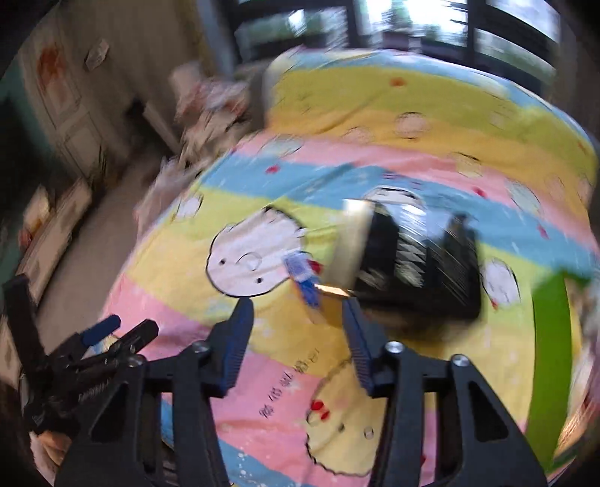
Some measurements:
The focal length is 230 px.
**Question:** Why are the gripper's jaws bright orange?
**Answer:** They aren't orange; they're black.

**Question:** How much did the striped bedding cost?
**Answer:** I can't tell what the bedding cost from a photo.

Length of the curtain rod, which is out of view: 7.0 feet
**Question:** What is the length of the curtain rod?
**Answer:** The curtain rod is 7.0 feet long.

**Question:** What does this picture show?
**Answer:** A black gripper is held over a bed with colourful striped bedding printed with cartoon faces, where a dark boxy object and a small blue-and-white item are lying, with a window behind.

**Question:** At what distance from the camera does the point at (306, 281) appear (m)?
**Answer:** ~0.227 meters

